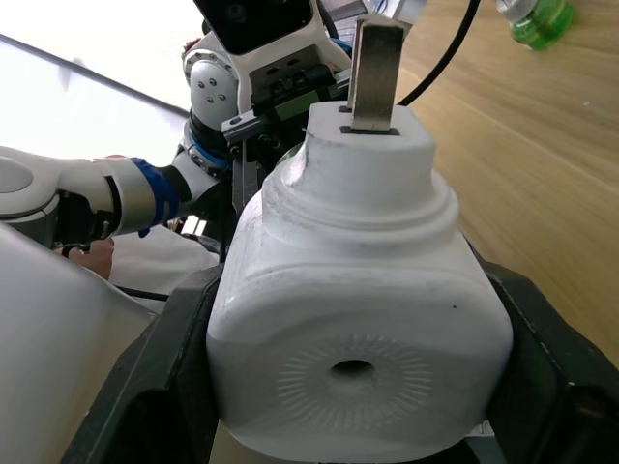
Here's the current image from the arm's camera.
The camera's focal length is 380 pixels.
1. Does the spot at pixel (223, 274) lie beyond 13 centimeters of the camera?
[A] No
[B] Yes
[A] No
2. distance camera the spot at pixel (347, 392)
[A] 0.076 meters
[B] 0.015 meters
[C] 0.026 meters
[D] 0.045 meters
[A] 0.076 meters
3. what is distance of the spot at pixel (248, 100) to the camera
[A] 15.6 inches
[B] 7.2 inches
[B] 7.2 inches
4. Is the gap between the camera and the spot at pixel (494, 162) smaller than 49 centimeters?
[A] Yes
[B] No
[A] Yes
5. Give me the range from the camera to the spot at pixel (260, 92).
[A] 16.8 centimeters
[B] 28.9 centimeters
[A] 16.8 centimeters
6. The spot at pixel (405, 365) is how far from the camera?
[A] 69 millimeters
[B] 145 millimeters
[A] 69 millimeters
